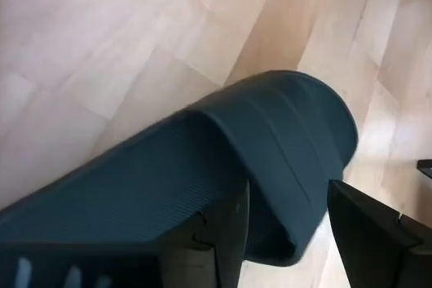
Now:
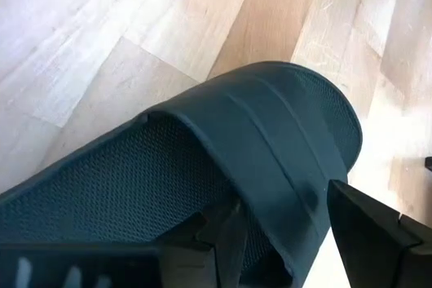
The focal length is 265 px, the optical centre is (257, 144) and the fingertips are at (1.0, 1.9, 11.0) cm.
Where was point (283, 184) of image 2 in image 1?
[289, 177]
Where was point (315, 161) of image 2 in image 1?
[316, 157]
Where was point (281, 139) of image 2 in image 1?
[289, 138]
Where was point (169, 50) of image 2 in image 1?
[195, 57]
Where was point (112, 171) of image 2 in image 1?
[151, 161]
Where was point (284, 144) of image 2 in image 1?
[291, 139]
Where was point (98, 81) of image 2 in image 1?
[139, 82]
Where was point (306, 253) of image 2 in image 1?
[306, 227]
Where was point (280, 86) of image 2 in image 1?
[289, 91]
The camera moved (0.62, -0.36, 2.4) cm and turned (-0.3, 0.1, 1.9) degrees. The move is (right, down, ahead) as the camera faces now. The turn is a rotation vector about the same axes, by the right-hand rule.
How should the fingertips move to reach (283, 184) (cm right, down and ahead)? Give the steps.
In image 1: (289, 177)
Lens distortion: small
With the camera's turn undone = (289, 177) rotated by (0.3, -0.1, -1.9) degrees = (290, 175)
Parallax in y = 175 − 184 = -9 px, too small to triangulate
Depth by eye ≈ 11.0 cm
Right of the camera = (x − centre x) × depth ÷ focal length = (283 − 257) × 11.0 ÷ 265 = 1.1 cm
Down from the camera = (y − centre y) × depth ÷ focal length = (184 − 144) × 11.0 ÷ 265 = 1.7 cm
From the fingertips = (right, down, depth) − fingertips = (1.1, 1.7, 11.0) − (1.0, 1.9, 11.0) = (0.1, -0.2, 0.0) cm
Is that point where the fingertips would close? yes
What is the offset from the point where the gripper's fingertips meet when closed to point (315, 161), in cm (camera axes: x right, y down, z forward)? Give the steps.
In image 1: (316, 157)
Lens distortion: small
With the camera's turn undone = (316, 157) rotated by (0.3, -0.1, -1.9) degrees = (316, 154)
Parallax in y = 154 − 161 = -7 px, too small to triangulate
Depth by eye ≈ 12.9 cm
Right of the camera = (x − centre x) × depth ÷ focal length = (315 − 257) × 12.9 ÷ 265 = 2.8 cm
Down from the camera = (y − centre y) × depth ÷ focal length = (161 − 144) × 12.9 ÷ 265 = 0.8 cm
From the fingertips = (right, down, depth) − fingertips = (2.8, 0.8, 12.9) − (1.0, 1.9, 11.0) = (1.8, -1.1, 1.9) cm
Is that point where the fingertips would close? no
